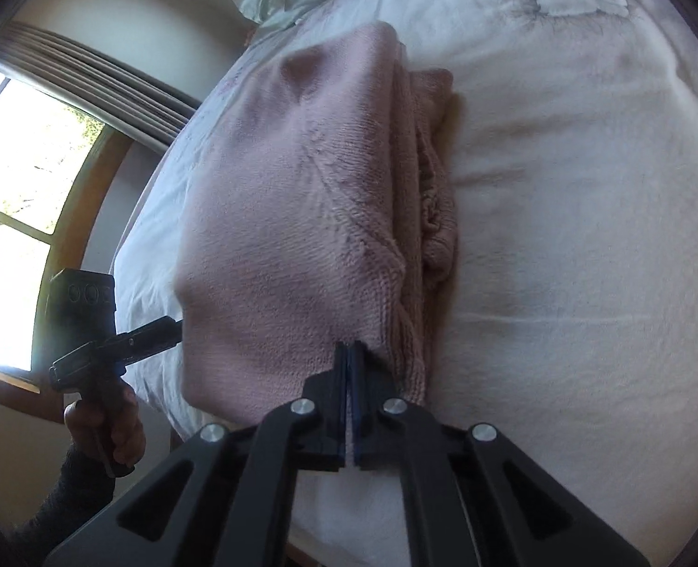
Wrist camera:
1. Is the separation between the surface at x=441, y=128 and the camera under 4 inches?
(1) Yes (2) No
(2)
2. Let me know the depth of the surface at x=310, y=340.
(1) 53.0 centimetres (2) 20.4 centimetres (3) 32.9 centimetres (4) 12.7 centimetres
(4)
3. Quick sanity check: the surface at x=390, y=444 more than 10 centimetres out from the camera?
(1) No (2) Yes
(1)
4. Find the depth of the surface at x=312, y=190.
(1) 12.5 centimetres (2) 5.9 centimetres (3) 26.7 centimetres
(1)
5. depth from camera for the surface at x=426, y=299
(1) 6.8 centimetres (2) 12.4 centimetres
(2)
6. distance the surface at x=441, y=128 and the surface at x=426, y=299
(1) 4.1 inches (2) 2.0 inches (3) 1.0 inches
(1)
